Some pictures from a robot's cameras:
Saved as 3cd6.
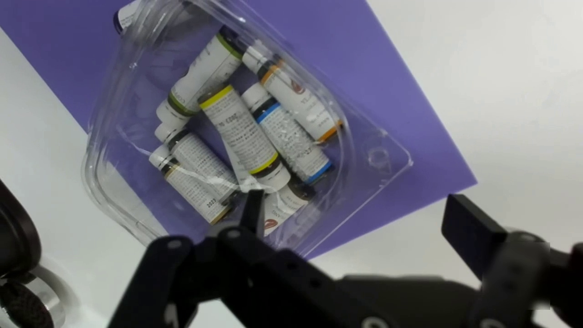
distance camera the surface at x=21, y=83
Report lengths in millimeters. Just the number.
312
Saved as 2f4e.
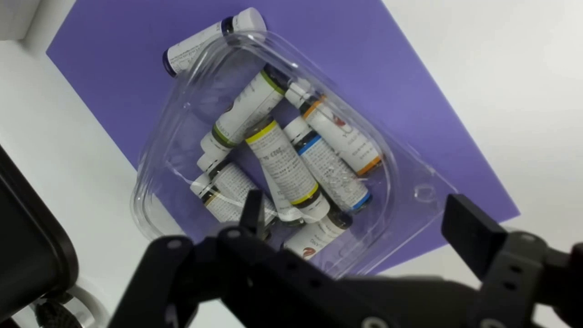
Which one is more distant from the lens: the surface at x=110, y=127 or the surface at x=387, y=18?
surface at x=110, y=127
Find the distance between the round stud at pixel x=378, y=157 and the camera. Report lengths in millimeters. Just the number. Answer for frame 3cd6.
174
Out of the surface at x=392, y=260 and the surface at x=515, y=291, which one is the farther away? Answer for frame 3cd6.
surface at x=392, y=260
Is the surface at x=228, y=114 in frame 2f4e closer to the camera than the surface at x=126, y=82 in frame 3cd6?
No.
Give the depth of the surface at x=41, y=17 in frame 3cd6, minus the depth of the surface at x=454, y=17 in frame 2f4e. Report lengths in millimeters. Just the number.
81
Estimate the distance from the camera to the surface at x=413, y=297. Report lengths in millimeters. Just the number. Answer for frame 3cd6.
90
